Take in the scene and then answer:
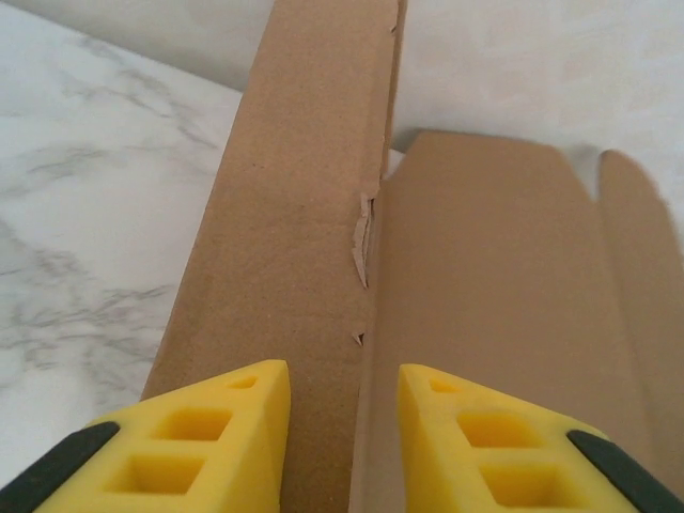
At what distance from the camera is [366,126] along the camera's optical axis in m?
0.160

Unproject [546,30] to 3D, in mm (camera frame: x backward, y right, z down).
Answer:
(-266, 132, -144)

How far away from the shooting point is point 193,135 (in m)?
0.297

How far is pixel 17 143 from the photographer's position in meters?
0.252

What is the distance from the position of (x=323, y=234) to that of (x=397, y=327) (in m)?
0.157

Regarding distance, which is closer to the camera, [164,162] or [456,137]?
[164,162]

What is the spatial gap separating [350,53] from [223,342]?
0.132m

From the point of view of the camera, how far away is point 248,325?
122 mm

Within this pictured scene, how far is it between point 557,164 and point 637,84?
8.1cm

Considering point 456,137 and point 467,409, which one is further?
point 456,137

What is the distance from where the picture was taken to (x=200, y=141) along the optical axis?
297 mm

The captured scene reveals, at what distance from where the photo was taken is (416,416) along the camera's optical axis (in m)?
0.075

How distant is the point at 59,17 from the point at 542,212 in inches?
15.45

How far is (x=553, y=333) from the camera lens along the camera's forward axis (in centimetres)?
29.2

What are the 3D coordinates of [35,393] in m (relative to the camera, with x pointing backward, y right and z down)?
(-0.203, -0.150, 0.068)

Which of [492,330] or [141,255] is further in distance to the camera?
[492,330]

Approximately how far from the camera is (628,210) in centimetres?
34.8
